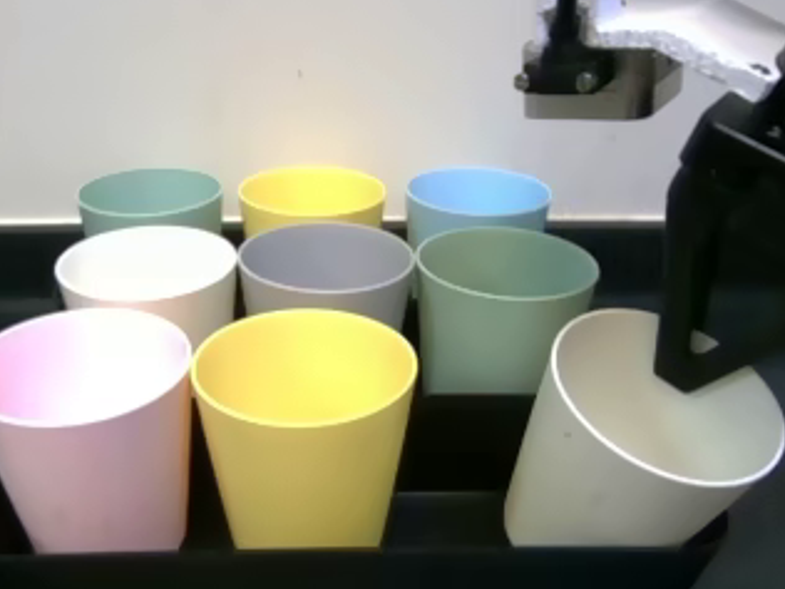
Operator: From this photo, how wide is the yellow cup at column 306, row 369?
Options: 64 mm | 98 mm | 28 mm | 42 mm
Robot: 64 mm
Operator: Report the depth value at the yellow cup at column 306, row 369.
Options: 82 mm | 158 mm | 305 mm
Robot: 305 mm
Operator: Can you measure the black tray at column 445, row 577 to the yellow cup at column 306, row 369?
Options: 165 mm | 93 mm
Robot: 93 mm
